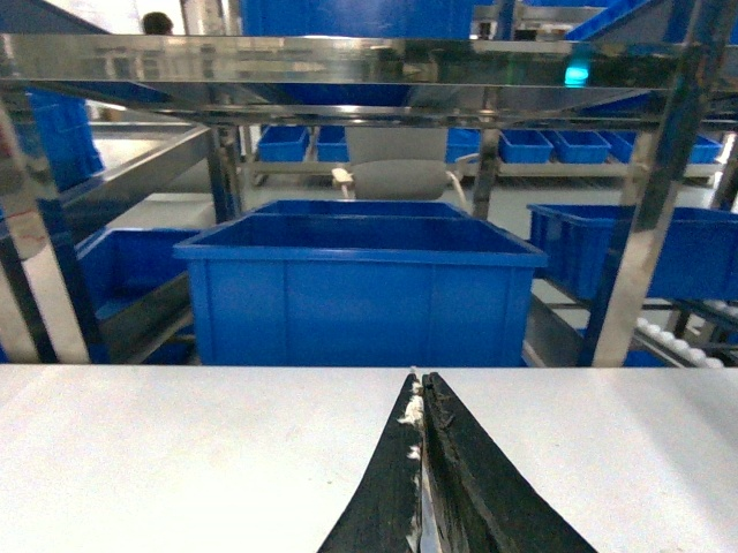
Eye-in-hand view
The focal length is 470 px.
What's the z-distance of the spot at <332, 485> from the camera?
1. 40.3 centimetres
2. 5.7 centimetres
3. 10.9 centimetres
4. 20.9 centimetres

1

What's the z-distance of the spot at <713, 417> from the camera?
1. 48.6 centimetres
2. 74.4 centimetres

1

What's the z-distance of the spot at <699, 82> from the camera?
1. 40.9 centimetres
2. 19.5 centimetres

1

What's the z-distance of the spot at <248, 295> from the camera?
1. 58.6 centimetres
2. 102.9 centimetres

1

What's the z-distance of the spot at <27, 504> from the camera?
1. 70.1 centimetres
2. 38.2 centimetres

2

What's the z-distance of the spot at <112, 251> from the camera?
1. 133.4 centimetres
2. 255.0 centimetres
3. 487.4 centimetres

1

